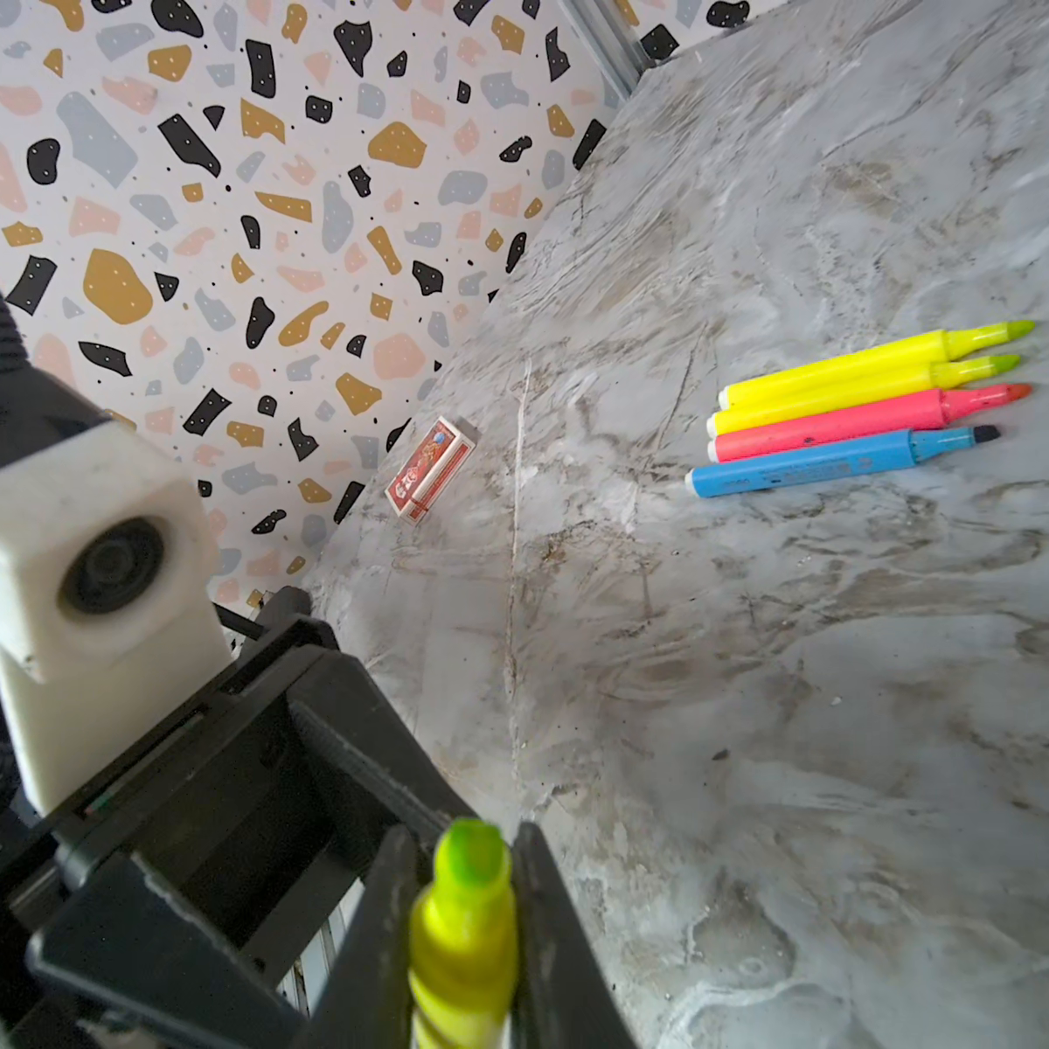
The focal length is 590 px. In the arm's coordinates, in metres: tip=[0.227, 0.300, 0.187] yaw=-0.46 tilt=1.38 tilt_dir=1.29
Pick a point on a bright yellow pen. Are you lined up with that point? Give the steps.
Bright yellow pen: at (933, 347)
Where the gripper would land, going straight down: (848, 1021)
Gap right in the picture ~ 0.136 m
Gap up in the picture ~ 0.189 m
Picture right, in the arm's axes = (cos(yaw), sin(yaw)) = (cos(-0.46), sin(-0.46)) = (0.896, -0.444)
Picture up, in the arm's axes = (-sin(yaw), cos(yaw)) = (0.444, 0.896)
Move = gap right * picture right + gap up * picture up = 0.136 * (0.896, -0.444) + 0.189 * (0.444, 0.896) = (0.206, 0.109) m
Goal = tip + move = (0.227, 0.300) + (0.206, 0.109) = (0.433, 0.409) m
Length of the move = sqrt(0.206**2 + 0.109**2) = 0.233 m
Lined up (within 0.02 m)? 0.233 >= 0.02, so no
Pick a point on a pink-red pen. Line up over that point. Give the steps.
Pink-red pen: at (927, 409)
Where the gripper would land, going straight down: (848, 1021)
Gap right in the picture ~ 0.120 m
Gap up in the picture ~ 0.164 m
Picture right, in the arm's axes = (cos(yaw), sin(yaw)) = (cos(-0.46), sin(-0.46)) = (0.896, -0.444)
Picture up, in the arm's axes = (-sin(yaw), cos(yaw)) = (0.444, 0.896)
Move = gap right * picture right + gap up * picture up = 0.120 * (0.896, -0.444) + 0.164 * (0.444, 0.896) = (0.180, 0.094) m
Goal = tip + move = (0.227, 0.300) + (0.180, 0.094) = (0.407, 0.394) m
Length of the move = sqrt(0.180**2 + 0.094**2) = 0.203 m
Already lined up (within 0.02 m)? 0.203 >= 0.02, so no
